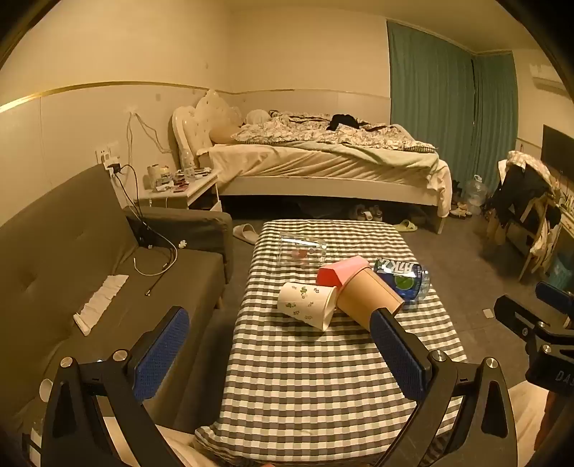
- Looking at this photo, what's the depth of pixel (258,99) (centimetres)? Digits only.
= 246.0
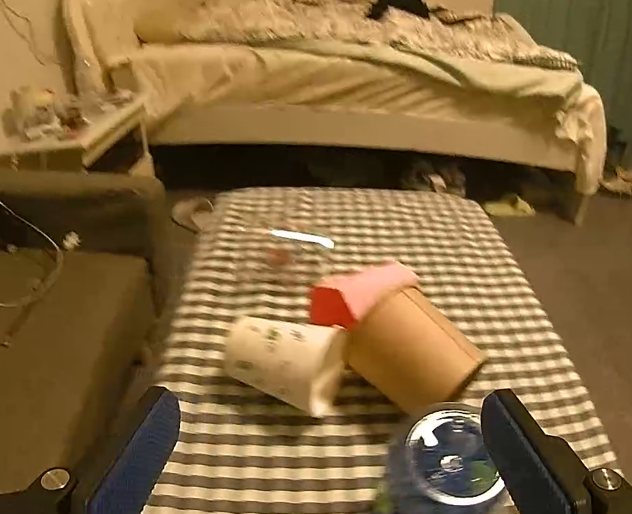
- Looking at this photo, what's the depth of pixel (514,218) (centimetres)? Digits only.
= 163.5
